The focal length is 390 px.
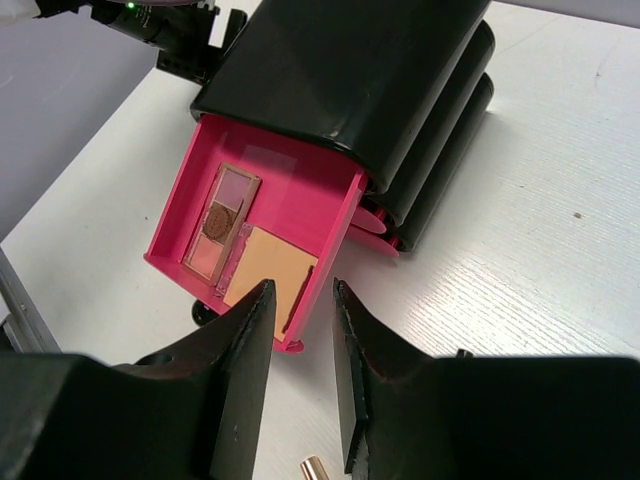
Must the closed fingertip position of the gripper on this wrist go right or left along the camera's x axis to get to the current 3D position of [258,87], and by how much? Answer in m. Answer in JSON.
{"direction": "left", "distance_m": 0.042}

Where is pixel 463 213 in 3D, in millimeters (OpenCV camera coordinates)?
(145, -33, 397)

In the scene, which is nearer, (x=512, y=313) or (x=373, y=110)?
(x=373, y=110)

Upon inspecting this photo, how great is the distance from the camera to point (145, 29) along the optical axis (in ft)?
1.40

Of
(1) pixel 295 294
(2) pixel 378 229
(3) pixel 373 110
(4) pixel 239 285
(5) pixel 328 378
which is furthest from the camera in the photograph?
(5) pixel 328 378

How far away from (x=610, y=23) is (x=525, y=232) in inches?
10.18

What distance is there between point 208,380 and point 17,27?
758 millimetres

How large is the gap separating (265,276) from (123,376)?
263 mm

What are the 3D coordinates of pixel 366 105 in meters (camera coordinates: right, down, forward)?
(0.031, -0.094, 0.262)

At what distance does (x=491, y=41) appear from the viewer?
341mm

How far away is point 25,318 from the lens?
0.58m

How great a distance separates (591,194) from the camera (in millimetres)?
359

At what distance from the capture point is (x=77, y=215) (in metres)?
0.63

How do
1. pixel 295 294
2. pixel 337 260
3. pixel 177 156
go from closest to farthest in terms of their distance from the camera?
1. pixel 295 294
2. pixel 337 260
3. pixel 177 156

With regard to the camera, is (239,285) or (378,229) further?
(378,229)

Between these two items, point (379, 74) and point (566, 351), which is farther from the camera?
point (566, 351)

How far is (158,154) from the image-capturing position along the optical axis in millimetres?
610

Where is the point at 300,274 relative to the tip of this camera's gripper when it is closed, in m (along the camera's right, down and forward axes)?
(-0.008, 0.004, 0.140)

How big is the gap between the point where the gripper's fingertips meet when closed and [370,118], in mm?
156

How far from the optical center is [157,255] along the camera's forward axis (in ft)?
1.19

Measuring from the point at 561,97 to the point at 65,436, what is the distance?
19.41 inches

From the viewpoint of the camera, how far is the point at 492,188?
1.298ft

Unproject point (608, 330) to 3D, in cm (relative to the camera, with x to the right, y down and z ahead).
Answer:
(23.5, 6.9, 31.6)

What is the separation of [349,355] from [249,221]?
273 mm

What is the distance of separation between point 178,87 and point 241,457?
69.0 cm

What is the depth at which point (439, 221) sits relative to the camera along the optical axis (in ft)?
1.32

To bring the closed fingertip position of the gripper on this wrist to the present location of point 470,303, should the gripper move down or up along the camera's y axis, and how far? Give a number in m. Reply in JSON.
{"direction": "down", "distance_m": 0.037}
